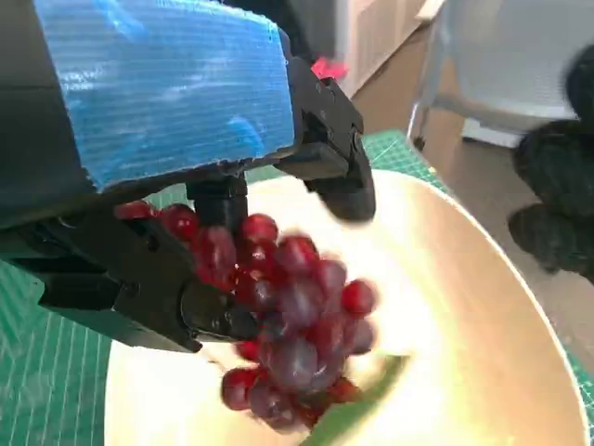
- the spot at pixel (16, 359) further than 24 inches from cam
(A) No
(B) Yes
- (A) No
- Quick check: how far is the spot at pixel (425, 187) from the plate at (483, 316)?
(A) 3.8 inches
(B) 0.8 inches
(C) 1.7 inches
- (A) 3.8 inches
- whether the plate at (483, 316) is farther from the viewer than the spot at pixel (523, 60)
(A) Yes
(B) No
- (B) No
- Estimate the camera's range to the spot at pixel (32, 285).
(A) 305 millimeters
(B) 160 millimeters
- (A) 305 millimeters
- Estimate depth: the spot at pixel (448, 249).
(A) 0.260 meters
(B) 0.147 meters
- (A) 0.260 meters
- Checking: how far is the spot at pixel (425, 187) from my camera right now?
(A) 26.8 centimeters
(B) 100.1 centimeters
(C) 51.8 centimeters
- (A) 26.8 centimeters
